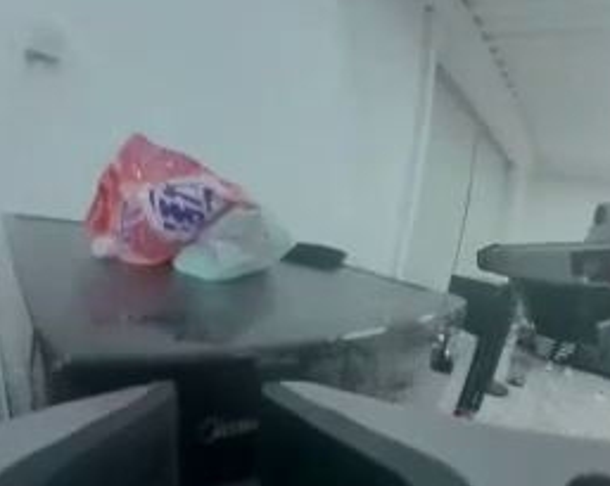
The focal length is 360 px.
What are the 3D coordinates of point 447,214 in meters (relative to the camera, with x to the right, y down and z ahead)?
(1.347, -0.253, 3.386)

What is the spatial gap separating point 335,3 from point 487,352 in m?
2.511

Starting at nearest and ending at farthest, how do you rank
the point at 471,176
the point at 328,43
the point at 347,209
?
1. the point at 328,43
2. the point at 347,209
3. the point at 471,176

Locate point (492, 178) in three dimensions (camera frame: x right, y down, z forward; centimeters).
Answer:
(243.1, -77.9, 449.7)

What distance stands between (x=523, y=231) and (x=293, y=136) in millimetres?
5463

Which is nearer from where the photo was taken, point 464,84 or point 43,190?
point 43,190

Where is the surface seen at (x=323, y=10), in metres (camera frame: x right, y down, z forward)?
(0.115, -0.971, 1.350)

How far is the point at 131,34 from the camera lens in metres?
0.805

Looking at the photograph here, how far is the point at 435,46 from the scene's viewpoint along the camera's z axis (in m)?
2.165

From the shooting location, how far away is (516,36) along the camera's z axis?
8.338ft

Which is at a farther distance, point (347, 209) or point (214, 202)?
point (347, 209)

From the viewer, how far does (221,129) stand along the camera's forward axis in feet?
3.601

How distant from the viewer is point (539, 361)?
471.7cm

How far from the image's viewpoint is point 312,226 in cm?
154.1

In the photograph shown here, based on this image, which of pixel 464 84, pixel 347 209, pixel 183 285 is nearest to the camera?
pixel 183 285

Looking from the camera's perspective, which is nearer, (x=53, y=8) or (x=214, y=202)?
(x=214, y=202)

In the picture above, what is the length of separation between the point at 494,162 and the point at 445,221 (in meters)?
1.809

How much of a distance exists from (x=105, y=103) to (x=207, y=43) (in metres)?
0.393

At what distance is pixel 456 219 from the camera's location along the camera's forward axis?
361.8 cm

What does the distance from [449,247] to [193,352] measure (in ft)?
12.256

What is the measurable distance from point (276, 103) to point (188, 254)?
3.351 ft

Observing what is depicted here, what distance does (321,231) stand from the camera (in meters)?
1.595

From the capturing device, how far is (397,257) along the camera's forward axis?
2.199m
